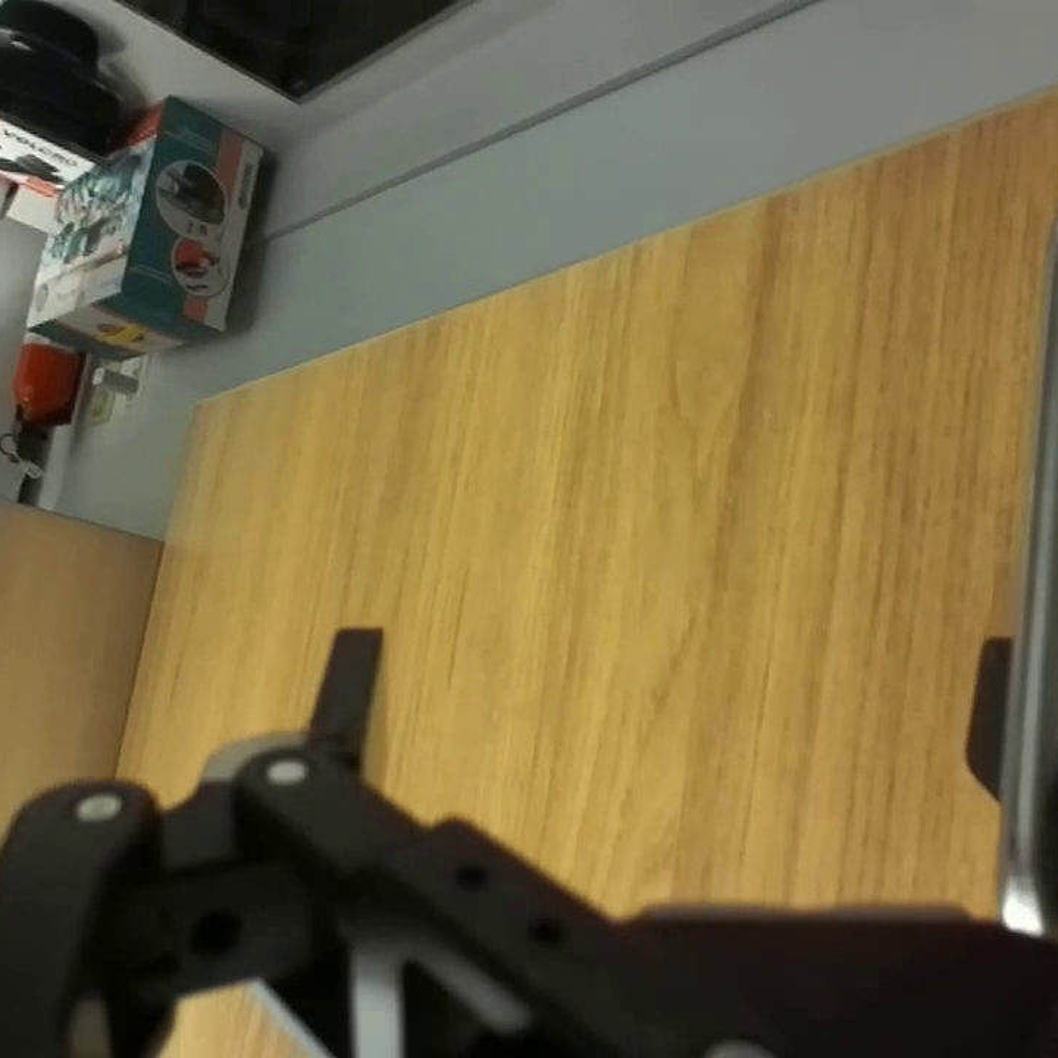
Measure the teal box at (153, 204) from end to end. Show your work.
Actual span ≈ 33.6 cm
Edge pixels: (116, 358), (179, 99)
Span in the image = sqrt((179 - 116)^2 + (358 - 99)^2) = 267 px
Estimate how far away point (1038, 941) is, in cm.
9.3
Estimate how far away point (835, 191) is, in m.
0.249
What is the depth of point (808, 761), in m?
0.220
